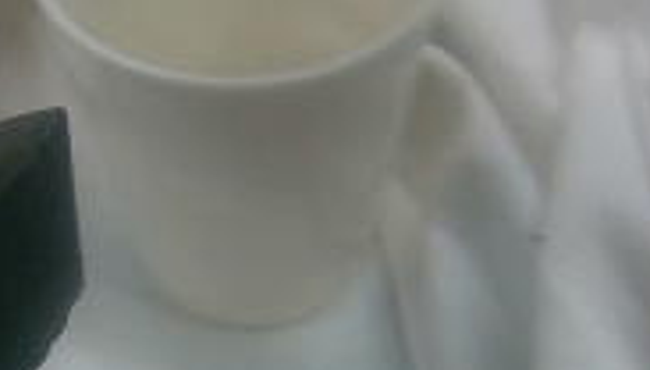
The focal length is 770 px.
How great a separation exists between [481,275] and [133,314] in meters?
0.09

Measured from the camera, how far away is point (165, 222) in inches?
6.21

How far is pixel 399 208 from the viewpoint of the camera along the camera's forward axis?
0.655 feet

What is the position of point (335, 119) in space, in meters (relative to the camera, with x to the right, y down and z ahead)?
(0.002, -0.011, 0.127)

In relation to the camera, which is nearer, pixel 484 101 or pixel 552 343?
pixel 552 343

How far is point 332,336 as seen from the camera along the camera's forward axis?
195mm

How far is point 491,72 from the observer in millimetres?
181

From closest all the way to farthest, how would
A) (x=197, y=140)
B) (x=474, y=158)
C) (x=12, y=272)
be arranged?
(x=12, y=272)
(x=197, y=140)
(x=474, y=158)

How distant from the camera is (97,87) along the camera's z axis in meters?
0.12

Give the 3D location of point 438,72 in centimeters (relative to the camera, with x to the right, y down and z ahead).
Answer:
(2.7, -2.7, 18.3)

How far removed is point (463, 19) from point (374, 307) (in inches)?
2.94

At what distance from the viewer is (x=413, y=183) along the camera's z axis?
196mm

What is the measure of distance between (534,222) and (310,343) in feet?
0.22

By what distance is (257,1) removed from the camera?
0.587 ft

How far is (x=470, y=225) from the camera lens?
0.17 metres

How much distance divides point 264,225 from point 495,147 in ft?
0.18

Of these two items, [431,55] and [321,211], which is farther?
[431,55]
